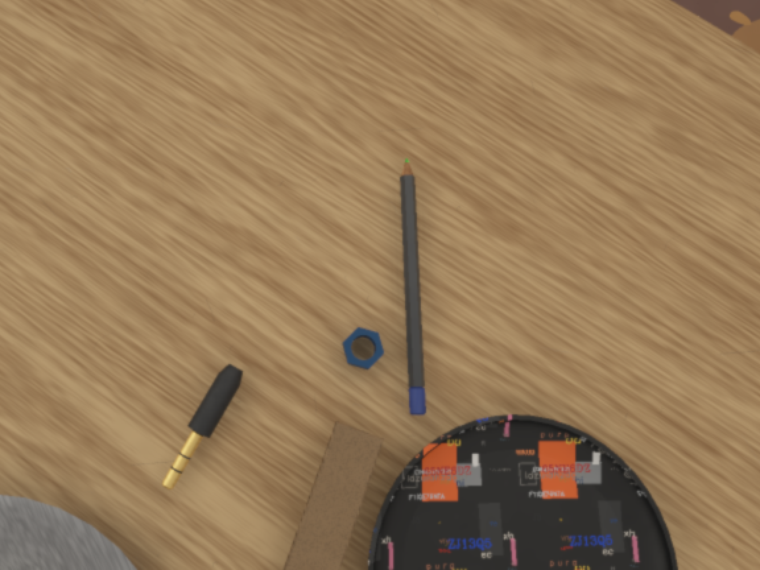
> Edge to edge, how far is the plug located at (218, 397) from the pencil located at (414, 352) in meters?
0.086 metres.
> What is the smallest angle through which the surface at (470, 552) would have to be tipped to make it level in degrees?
0 deg.
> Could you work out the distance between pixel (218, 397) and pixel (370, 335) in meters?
0.083 metres.
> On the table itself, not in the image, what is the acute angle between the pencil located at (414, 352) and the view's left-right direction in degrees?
88 deg.
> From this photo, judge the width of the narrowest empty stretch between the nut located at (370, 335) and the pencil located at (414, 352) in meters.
0.013 metres.
